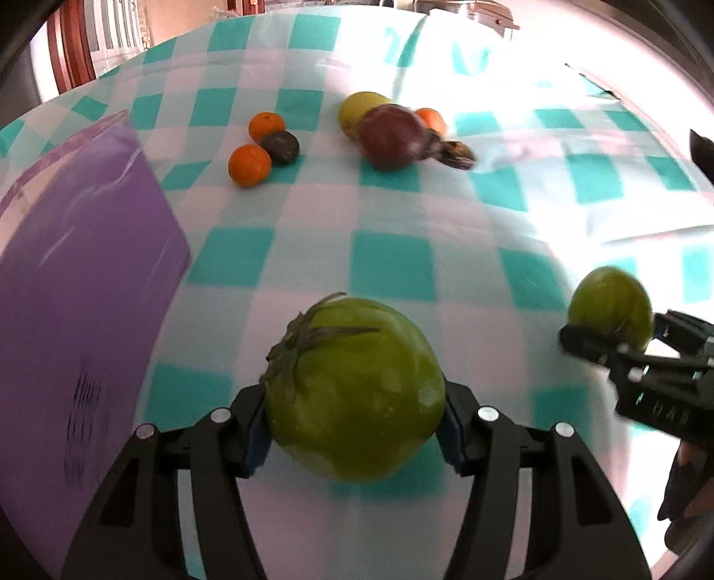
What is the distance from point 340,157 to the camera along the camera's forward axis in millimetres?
273

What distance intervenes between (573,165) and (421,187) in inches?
7.34

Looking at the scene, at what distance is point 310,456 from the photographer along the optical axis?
75 millimetres

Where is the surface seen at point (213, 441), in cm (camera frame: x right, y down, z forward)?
(-4.0, 4.2, 6.2)

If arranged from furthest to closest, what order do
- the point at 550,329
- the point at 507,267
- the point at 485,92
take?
the point at 485,92
the point at 507,267
the point at 550,329

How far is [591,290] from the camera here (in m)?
0.118

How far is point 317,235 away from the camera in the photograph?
19.7 centimetres

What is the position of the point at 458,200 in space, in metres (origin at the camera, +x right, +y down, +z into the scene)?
(0.096, -0.089, 0.238)

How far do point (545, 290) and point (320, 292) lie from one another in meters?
0.173

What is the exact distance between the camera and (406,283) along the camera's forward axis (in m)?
0.178

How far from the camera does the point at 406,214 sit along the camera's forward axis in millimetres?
222

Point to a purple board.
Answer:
(85, 286)

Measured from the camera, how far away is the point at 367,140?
22.9 cm

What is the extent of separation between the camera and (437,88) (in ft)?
0.788

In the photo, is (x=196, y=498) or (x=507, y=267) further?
(x=507, y=267)

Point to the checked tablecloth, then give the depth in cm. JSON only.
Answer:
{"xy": [393, 263], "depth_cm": 18.6}

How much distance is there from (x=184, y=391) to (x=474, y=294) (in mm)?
189

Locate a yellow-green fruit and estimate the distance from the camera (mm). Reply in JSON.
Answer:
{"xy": [362, 109], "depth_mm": 238}

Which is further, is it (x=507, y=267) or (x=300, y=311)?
(x=507, y=267)

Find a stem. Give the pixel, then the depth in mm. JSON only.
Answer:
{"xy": [299, 341], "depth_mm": 81}

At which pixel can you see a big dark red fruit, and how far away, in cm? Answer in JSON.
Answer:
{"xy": [391, 138], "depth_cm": 22.0}

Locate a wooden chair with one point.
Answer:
[67, 45]

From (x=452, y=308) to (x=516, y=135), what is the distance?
0.837ft
